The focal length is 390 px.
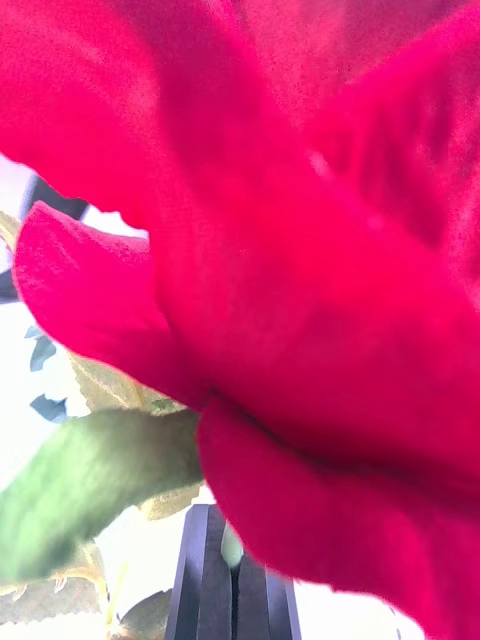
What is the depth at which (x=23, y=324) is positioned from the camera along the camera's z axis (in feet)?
1.828
